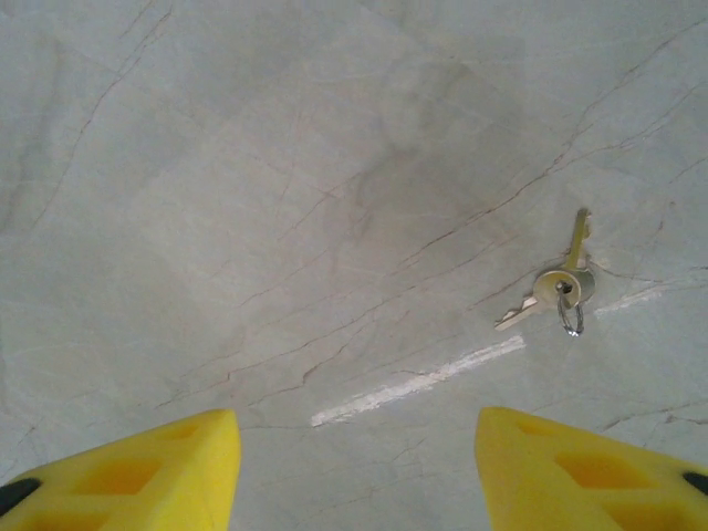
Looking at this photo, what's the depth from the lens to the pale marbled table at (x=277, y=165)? Somewhere near 14.7 cm.
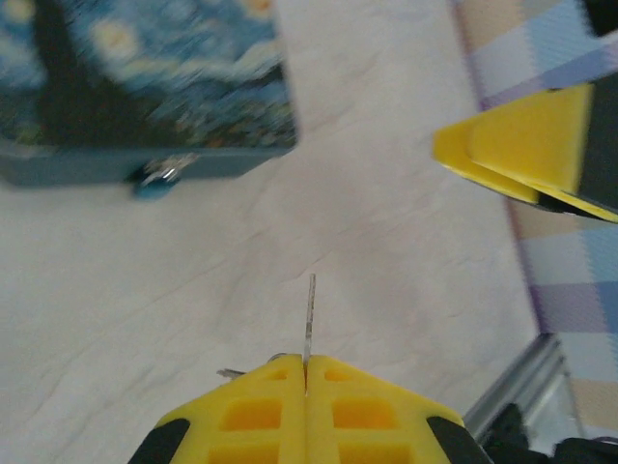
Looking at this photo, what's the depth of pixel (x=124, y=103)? Somewhere near 19.3 cm.
